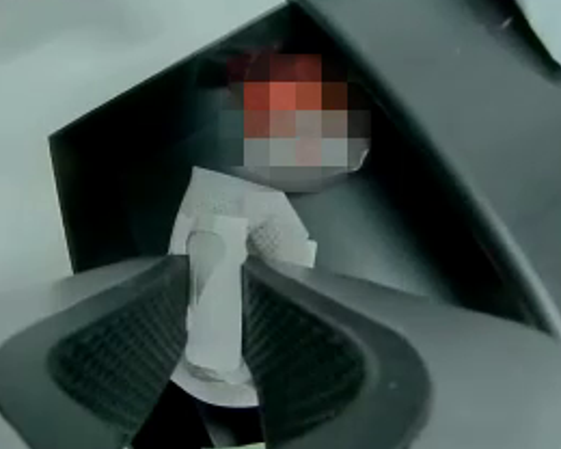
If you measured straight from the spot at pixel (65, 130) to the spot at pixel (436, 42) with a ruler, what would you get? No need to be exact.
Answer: Measured in 3D, the distance from the spot at pixel (65, 130) to the spot at pixel (436, 42) is 0.16 meters.
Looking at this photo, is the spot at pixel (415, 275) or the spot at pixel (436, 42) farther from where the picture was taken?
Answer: Out of the spot at pixel (415, 275) and the spot at pixel (436, 42), the one further from the camera is the spot at pixel (415, 275).
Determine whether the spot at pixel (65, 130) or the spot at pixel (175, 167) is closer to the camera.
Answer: Of the spot at pixel (65, 130) and the spot at pixel (175, 167), the lower depth value goes to the spot at pixel (65, 130).
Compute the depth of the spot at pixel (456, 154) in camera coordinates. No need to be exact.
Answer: In camera coordinates, the spot at pixel (456, 154) has a depth of 0.10 meters.
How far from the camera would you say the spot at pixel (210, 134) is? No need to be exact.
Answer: Along the camera's viewing axis, the spot at pixel (210, 134) is 0.17 meters out.
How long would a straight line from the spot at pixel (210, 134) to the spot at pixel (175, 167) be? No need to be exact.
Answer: Straight-line distance, the spot at pixel (210, 134) to the spot at pixel (175, 167): 0.03 meters.
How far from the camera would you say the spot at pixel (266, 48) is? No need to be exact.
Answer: Measured from the camera, the spot at pixel (266, 48) is 0.14 meters away.
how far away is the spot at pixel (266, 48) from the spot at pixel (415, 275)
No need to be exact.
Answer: As the crow flies, the spot at pixel (415, 275) to the spot at pixel (266, 48) is 0.12 meters.
